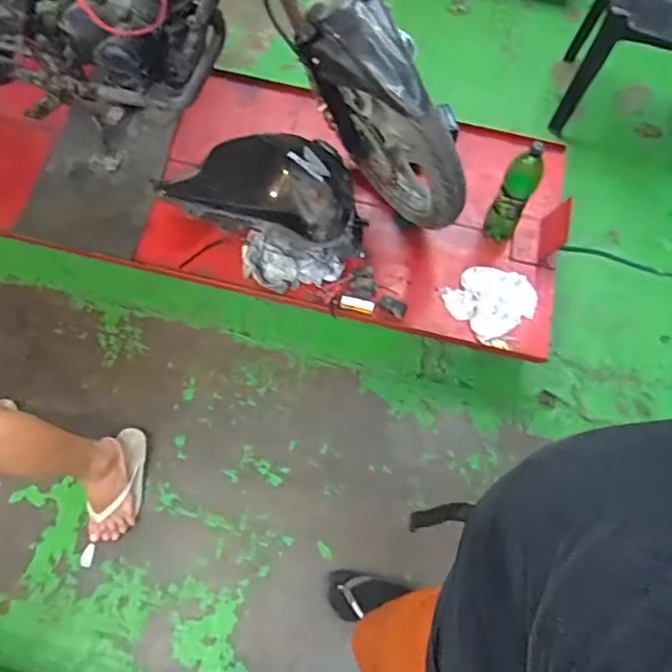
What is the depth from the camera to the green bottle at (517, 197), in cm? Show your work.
Edges: (541, 141), (492, 239)
True size across the line of sight: about 27.5 cm
Size in pixels = sqrt((541 - 492)^2 + (239 - 141)^2) = 110 px
Focal length: about 570 px
Depth = focal length * true size / size in pixels = 570 * 27.5 / 110 = 142.5 cm
